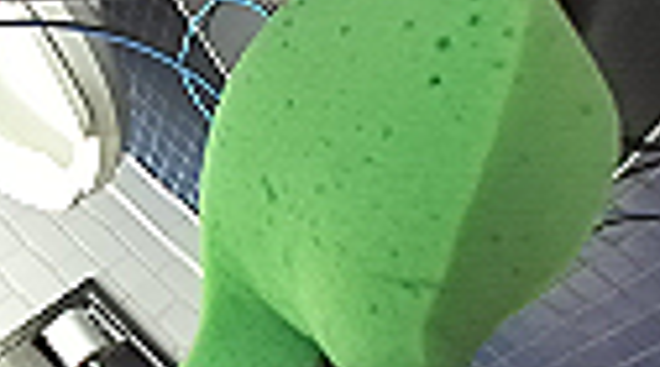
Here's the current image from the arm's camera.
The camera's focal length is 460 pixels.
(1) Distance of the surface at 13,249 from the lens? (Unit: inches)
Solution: approximately 37.0 in
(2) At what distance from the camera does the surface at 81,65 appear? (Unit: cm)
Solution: approximately 51.2 cm
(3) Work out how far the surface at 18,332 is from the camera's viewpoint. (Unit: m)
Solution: approximately 0.843 m
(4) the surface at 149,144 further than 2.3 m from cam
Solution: nope
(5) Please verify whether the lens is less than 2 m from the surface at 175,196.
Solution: yep
